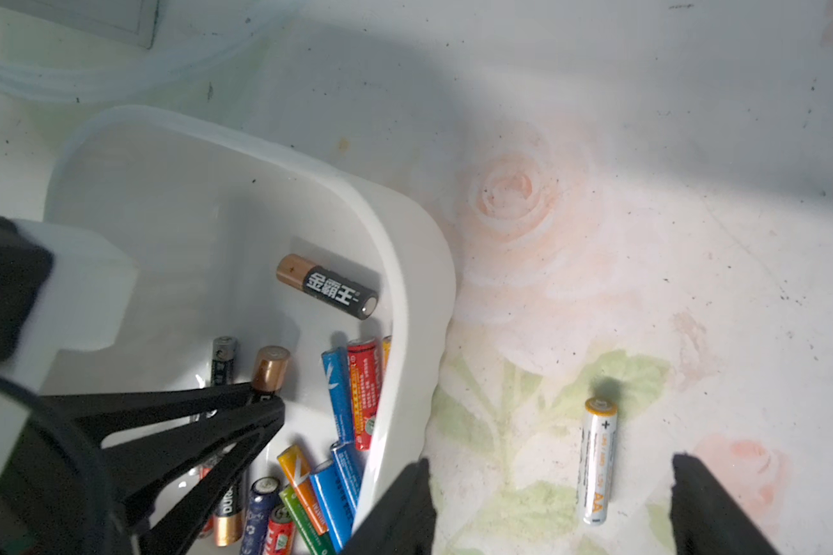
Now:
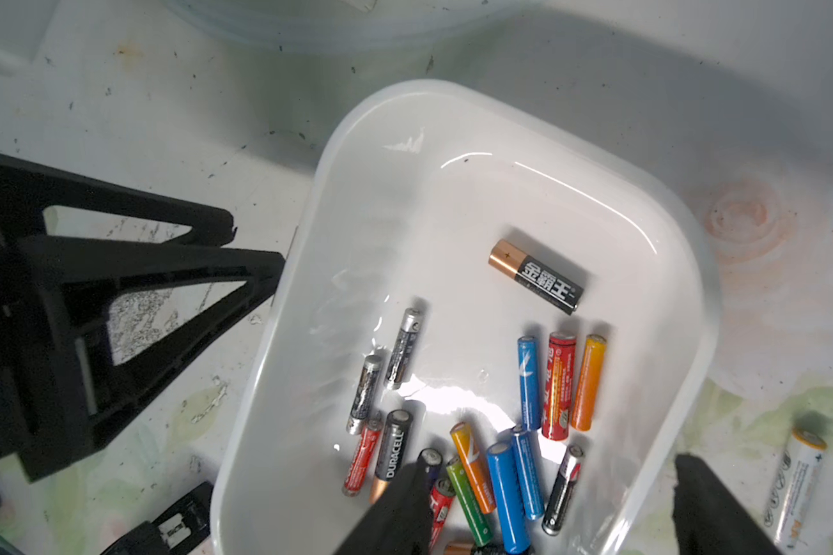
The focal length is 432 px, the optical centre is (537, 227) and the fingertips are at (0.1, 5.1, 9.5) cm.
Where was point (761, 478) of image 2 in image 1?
[572, 455]
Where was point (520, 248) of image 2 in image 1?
[308, 260]
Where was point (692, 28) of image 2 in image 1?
[434, 12]
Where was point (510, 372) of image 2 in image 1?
[322, 387]
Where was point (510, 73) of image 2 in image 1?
[283, 88]
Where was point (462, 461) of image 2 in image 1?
[291, 485]
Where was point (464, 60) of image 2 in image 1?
[241, 82]
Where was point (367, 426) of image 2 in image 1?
[203, 463]
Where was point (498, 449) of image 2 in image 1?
[321, 467]
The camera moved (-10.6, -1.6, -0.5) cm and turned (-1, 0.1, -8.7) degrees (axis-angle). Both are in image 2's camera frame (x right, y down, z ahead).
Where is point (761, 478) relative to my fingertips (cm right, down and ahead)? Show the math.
Match in image 1: (572, 455)
Lens distortion: small
Without the rotation = (572, 455) rotated by (1, -0.1, 8.7) degrees = (537, 448)
Parallax in x = 537 - 761 = -224 px
Pixels from centre = 537 - 537 = 0 px
Depth = (focal length × move right - pixels from centre × move ahead) / parallax = (432 × (-10.6) - 0 × (-0.5)) / (-224) = (-4579.2 - 0) / (-224) = -4579.2 / (-224) = 20.4 cm
Right of the camera ≈ 10.6 cm
Down from the camera ≈ 11.1 cm
Offset = (right, down, depth) - fingertips = (10.6, 11.1, 20.4) - (0.1, 5.1, 9.5) = (10.5, 6.0, 10.9) cm
If I closed now, would that point be between the fingertips? no
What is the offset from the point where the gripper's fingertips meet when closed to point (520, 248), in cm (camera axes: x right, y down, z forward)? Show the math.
Match in image 1: (308, 260)
Lens distortion: small
Without the rotation = (308, 260) rotated by (1, -0.1, 8.7) degrees = (305, 217)
Parallax in x = 305 - 520 = -215 px
Pixels from centre = 305 - 537 = -232 px
Depth = (focal length × move right - pixels from centre × move ahead) / parallax = (432 × (-10.6) - (-232) × (-0.5)) / (-215) = (-4579.2 - 116) / (-215) = -4695.2 / (-215) = 21.8 cm
Right of the camera = (x - centre x) × depth / focal length = (520 - 537) × 21.8 / 432 = -0.9 cm
Down from the camera = (y - centre y) × depth / focal length = (248 - 227) × 21.8 / 432 = 1.1 cm
Offset = (right, down, depth) - fingertips = (-0.9, 1.1, 21.8) - (0.1, 5.1, 9.5) = (-1.0, -4.0, 12.3) cm
If I closed now, would that point be between the fingertips? no
